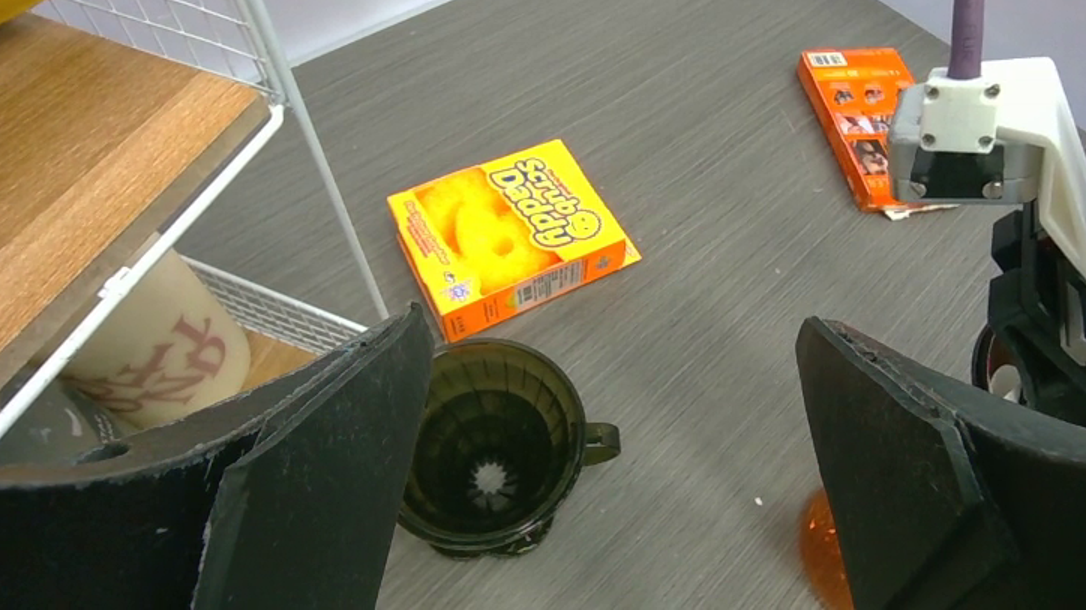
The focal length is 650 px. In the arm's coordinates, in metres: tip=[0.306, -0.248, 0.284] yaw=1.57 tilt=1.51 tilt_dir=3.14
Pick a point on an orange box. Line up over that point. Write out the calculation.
Orange box: at (510, 234)
Where the gripper would land: (577, 567)
Gap right in the image: about -0.056 m
Gap up in the image: about 0.198 m
Image right, in the arm's axes = (cos(yaw), sin(yaw)) = (cos(1.57), sin(1.57)) = (0.001, 1.000)
Image up, in the arm's axes = (-sin(yaw), cos(yaw)) = (-1.000, 0.001)
Move = gap right * image right + gap up * image up = -0.056 * (0.001, 1.000) + 0.198 * (-1.000, 0.001) = (-0.198, -0.056) m
New position = tip + move = (0.306, -0.248) + (-0.198, -0.056) = (0.108, -0.304) m
Length of the move = sqrt((-0.198)^2 + (-0.056)^2) = 0.206 m
Lined up before the move (within 0.02 m)? 0.206 >= 0.02, so no
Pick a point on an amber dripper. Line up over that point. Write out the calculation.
Amber dripper: at (819, 543)
Where the gripper would land: (577, 567)
Gap right in the image: about 0.144 m
Gap up in the image: about 0.016 m
Image right, in the arm's axes = (cos(yaw), sin(yaw)) = (cos(1.57), sin(1.57)) = (0.001, 1.000)
Image up, in the arm's axes = (-sin(yaw), cos(yaw)) = (-1.000, 0.001)
Move = gap right * image right + gap up * image up = 0.144 * (0.001, 1.000) + 0.016 * (-1.000, 0.001) = (-0.016, 0.144) m
New position = tip + move = (0.306, -0.248) + (-0.016, 0.144) = (0.290, -0.104) m
Length of the move = sqrt((-0.016)^2 + 0.144^2) = 0.145 m
Lined up before the move (within 0.02 m)? 0.145 >= 0.02, so no
